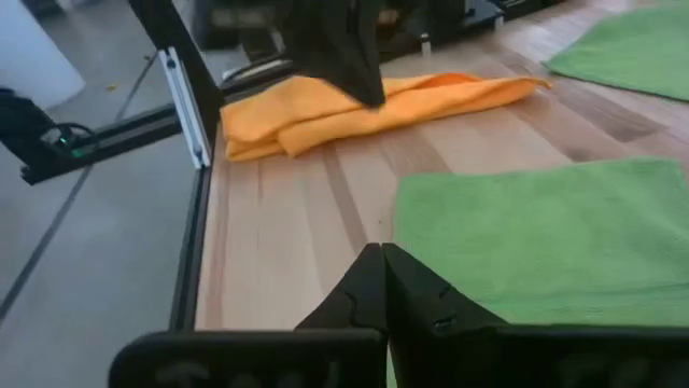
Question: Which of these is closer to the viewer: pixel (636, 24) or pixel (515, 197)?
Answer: pixel (515, 197)

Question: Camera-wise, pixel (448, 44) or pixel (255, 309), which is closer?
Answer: pixel (255, 309)

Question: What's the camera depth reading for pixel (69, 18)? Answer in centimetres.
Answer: 439.4 cm

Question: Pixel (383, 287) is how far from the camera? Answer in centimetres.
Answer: 7.6 cm

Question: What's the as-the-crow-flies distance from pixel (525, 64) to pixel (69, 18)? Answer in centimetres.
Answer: 582.5 cm

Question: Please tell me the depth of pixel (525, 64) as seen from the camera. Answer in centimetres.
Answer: 40.5 cm

